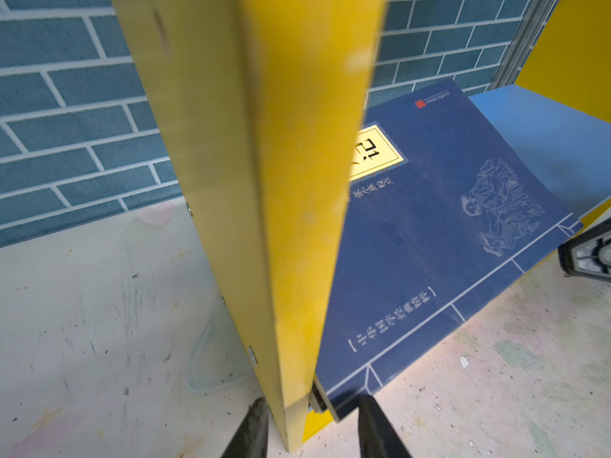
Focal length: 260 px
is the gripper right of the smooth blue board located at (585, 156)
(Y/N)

N

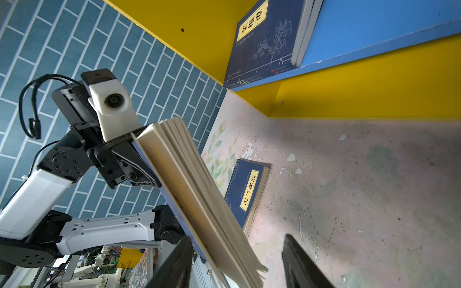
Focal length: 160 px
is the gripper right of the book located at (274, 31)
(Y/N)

N

